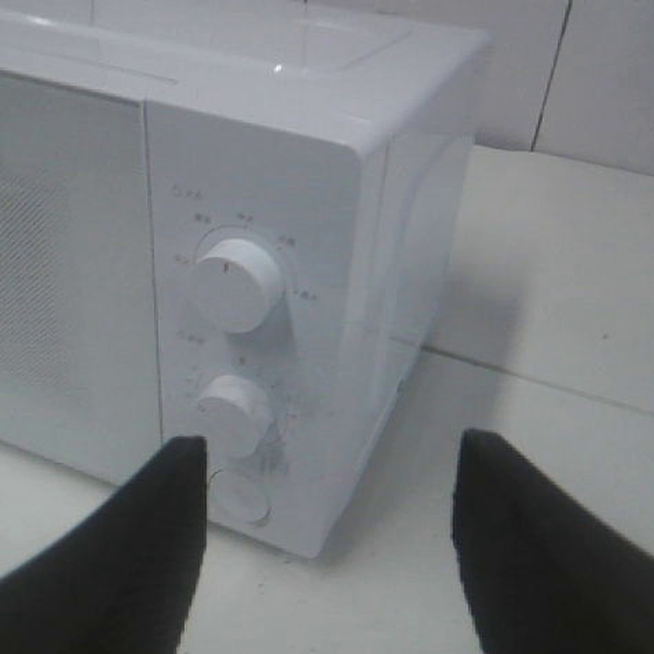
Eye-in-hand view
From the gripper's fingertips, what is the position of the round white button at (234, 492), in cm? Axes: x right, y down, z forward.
(-5.1, 6.8, 24.5)
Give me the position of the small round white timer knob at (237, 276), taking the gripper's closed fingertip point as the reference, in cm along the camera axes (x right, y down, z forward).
(-3.8, -4.3, 15.5)
